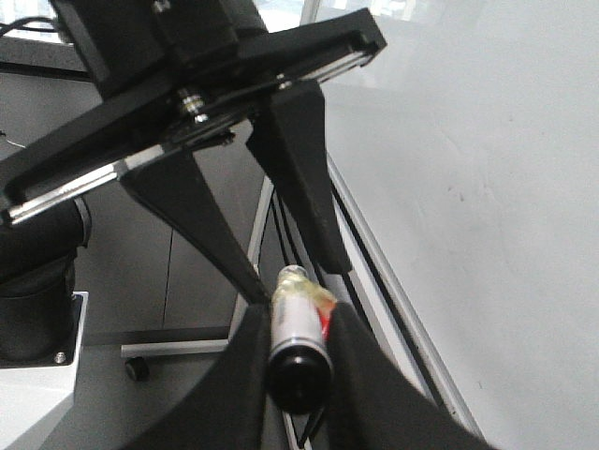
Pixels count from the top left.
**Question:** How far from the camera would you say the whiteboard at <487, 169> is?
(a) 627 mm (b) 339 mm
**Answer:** b

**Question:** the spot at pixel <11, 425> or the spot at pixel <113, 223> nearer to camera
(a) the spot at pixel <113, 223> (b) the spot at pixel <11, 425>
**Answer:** b

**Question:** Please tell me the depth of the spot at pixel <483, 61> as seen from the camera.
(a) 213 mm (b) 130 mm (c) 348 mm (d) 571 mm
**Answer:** c

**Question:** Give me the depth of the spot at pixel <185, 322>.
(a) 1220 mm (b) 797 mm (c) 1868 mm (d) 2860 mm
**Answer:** a

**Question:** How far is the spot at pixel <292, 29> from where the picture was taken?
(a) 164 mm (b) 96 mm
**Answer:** a

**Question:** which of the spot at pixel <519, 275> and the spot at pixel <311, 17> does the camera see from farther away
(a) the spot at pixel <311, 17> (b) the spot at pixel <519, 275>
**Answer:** a

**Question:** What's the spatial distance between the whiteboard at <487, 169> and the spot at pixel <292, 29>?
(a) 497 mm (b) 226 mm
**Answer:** b

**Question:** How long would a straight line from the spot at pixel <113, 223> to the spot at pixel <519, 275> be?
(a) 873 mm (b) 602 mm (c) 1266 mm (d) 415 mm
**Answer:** a

